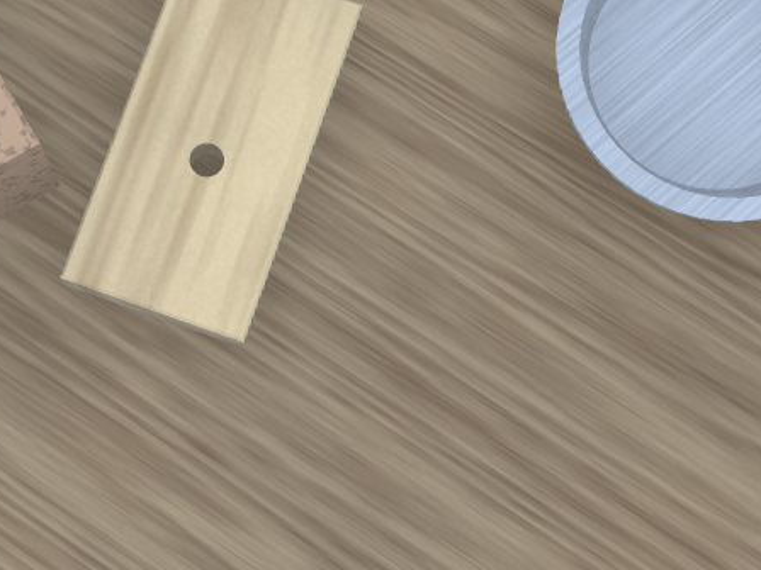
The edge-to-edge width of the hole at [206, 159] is 6mm.
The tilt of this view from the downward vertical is 9°.
